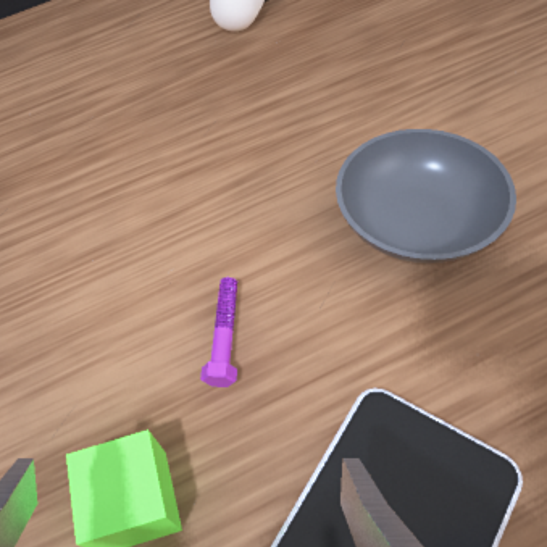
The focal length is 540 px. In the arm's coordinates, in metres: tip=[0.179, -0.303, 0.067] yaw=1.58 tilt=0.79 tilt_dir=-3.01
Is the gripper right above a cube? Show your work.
Cube: at (121, 494)
Going straight down, the gripper lands at: (217, 520)
Error right in the picture ≈ -0.034 m
Error up in the picture ≈ 0.005 m
Picture right, in the arm's axes = (cos(yaw), sin(yaw)) = (cos(1.58), sin(1.58)) = (-0.009, 1.000)
Picture up, in the arm's axes = (-sin(yaw), cos(yaw)) = (-1.000, -0.009)
Move = error right × picture right + error up × picture up = -0.034 × (-0.009, 1.000) + 0.005 × (-1.000, -0.009) = (-0.005, -0.034) m
New position = tip + move = (0.179, -0.303) + (-0.005, -0.034) = (0.174, -0.337) m
Length of the move = √((-0.005)² + (-0.034)²) = 0.034 m
Lined up (within 0.02 m)? 0.034 ≥ 0.02, so no
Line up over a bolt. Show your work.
Bolt: at (223, 338)
Going straight down, the gripper lands at: (217, 520)
Error right in the picture ≈ 0.005 m
Error up in the picture ≈ 0.084 m
Picture right, in the arm's axes = (cos(yaw), sin(yaw)) = (cos(1.58), sin(1.58)) = (-0.009, 1.000)
Picture up, in the arm's axes = (-sin(yaw), cos(yaw)) = (-1.000, -0.009)
Move = error right × picture right + error up × picture up = 0.005 × (-0.009, 1.000) + 0.084 × (-1.000, -0.009) = (-0.084, 0.004) m
New position = tip + move = (0.179, -0.303) + (-0.084, 0.004) = (0.095, -0.299) m
Length of the move = √((-0.084)² + 0.004²) = 0.084 m
Lined up before moving (within 0.02 m)? 0.084 ≥ 0.02, so no
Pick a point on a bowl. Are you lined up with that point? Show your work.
Bowl: at (425, 196)
Going straight down, the gripper lands at: (217, 520)
Error right in the picture ≈ 0.123 m
Error up in the picture ≈ 0.173 m
Picture right, in the arm's axes = (cos(yaw), sin(yaw)) = (cos(1.58), sin(1.58)) = (-0.009, 1.000)
Picture up, in the arm's axes = (-sin(yaw), cos(yaw)) = (-1.000, -0.009)
Move = error right × picture right + error up × picture up = 0.123 × (-0.009, 1.000) + 0.173 × (-1.000, -0.009) = (-0.174, 0.121) m
New position = tip + move = (0.179, -0.303) + (-0.174, 0.121) = (0.005, -0.182) m
Length of the move = √((-0.174)² + 0.121²) = 0.212 m
Lined up (within 0.02 m)? 0.212 ≥ 0.02, so no
